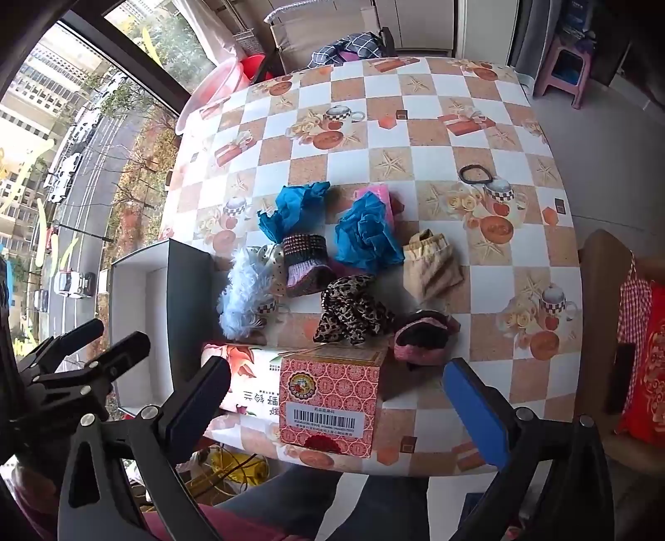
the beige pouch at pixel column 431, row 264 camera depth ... 280 mm
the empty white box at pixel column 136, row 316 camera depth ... 412 mm
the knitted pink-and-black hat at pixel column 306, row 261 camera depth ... 292 mm
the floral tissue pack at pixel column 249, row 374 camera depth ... 290 mm
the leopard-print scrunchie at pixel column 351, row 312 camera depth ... 285 mm
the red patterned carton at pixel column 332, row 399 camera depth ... 177 mm
